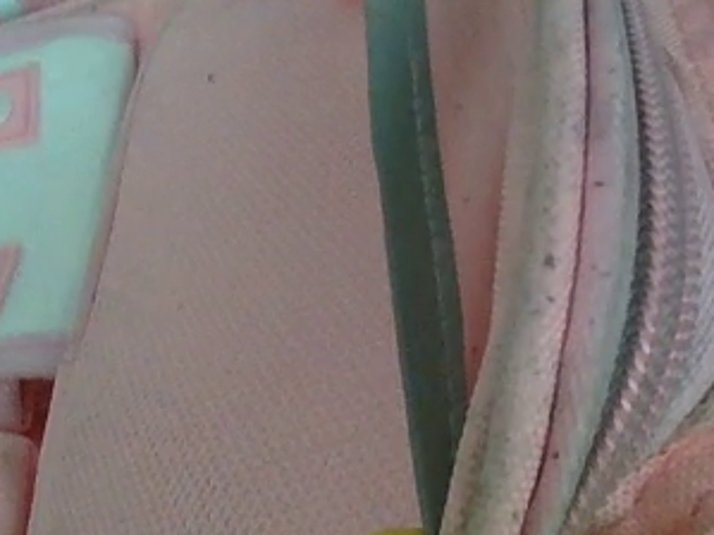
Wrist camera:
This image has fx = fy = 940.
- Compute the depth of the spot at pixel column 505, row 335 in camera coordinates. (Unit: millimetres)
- I'd say 80mm.
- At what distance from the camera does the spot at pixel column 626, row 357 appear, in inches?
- The depth is 3in.
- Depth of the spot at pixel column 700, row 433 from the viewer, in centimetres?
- Roughly 10cm.
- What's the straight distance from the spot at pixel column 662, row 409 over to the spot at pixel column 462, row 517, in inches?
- roughly 1in
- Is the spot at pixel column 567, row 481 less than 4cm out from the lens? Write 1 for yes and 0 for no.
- 0
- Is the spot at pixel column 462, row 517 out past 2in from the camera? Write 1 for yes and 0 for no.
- 1
